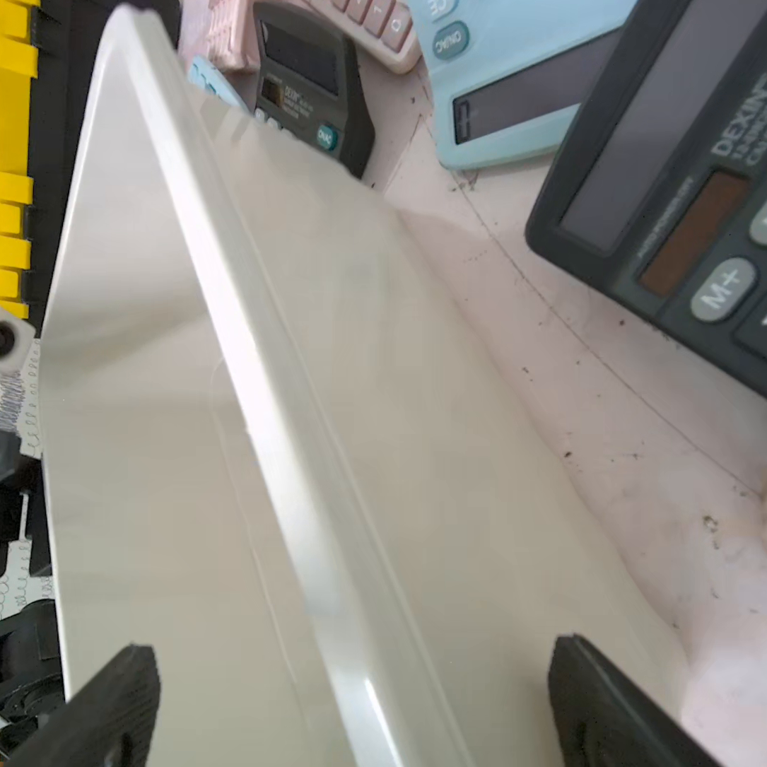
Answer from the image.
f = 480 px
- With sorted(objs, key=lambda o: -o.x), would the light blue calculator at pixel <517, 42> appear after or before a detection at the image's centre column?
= before
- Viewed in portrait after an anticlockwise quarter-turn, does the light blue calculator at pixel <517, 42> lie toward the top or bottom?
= top
